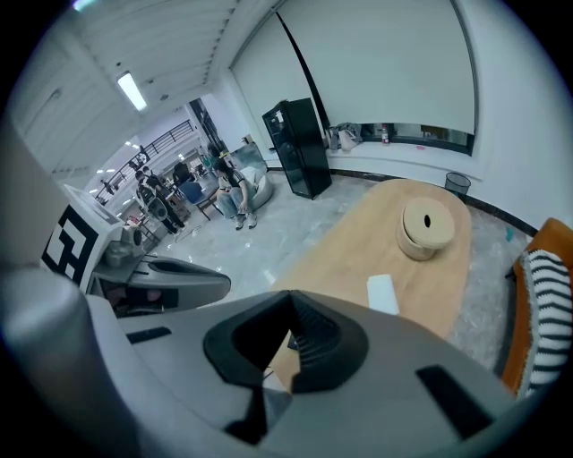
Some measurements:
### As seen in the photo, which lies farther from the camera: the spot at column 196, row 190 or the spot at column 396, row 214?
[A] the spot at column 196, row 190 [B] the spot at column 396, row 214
A

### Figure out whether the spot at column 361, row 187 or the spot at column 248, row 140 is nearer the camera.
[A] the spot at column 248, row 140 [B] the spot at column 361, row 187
B

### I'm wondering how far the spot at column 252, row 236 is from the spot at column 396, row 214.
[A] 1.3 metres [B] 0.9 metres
A

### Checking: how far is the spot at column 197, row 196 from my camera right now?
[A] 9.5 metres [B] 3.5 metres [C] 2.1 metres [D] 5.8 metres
C

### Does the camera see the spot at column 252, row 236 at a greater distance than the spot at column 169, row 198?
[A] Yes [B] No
B

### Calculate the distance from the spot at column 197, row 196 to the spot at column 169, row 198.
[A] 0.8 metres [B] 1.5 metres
B

